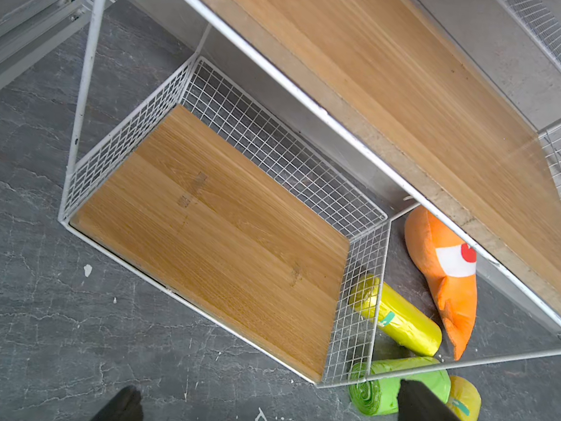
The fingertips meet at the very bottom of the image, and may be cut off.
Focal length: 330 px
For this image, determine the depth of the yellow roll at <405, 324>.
0.424 m

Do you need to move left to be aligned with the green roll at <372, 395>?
no

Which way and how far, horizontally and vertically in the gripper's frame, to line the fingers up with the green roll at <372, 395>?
0.108 m to the right, 0.228 m down

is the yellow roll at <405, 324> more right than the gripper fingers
yes

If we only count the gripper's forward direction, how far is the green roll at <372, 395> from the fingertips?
0.173 m

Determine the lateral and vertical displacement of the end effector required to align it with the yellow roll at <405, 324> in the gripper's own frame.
0.172 m to the right, 0.215 m down

